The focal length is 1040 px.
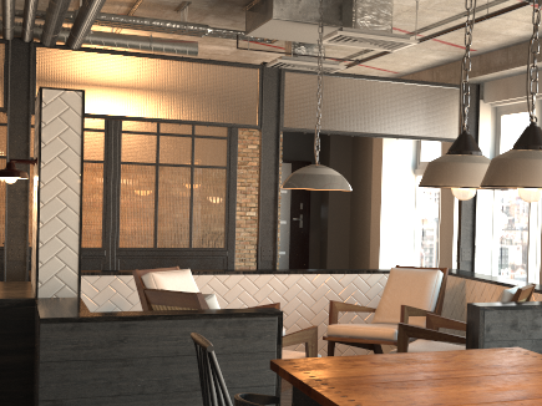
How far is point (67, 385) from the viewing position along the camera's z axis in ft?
20.9

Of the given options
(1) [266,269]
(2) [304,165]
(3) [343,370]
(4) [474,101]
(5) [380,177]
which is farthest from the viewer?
(2) [304,165]

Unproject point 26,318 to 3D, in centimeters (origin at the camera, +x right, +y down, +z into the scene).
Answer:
(-135, 71, 748)

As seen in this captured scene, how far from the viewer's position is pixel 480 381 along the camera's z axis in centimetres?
415

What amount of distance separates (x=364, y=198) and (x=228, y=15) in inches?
267

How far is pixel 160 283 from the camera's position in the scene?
8907 millimetres

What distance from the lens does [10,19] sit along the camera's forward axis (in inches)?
358

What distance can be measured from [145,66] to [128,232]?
6.05 ft

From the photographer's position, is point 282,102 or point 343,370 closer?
point 343,370

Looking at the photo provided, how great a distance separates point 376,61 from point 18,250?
440 cm

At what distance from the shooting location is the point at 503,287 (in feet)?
28.8

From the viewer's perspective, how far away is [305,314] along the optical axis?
10.1 meters

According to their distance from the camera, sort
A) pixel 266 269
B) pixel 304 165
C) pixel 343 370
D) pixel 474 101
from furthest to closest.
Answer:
pixel 304 165 → pixel 474 101 → pixel 266 269 → pixel 343 370

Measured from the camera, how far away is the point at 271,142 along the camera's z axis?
10813mm

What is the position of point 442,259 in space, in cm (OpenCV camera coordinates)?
(183, 64, 1230)

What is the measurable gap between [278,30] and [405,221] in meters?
5.91

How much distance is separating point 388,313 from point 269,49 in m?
4.12

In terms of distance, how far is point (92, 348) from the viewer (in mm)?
6380

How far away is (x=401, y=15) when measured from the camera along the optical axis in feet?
31.0

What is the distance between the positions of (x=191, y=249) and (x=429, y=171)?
25.0 ft

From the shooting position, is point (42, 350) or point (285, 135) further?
point (285, 135)

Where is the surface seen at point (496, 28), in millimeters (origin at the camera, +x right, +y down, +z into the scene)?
(1901, -1615, 9595)
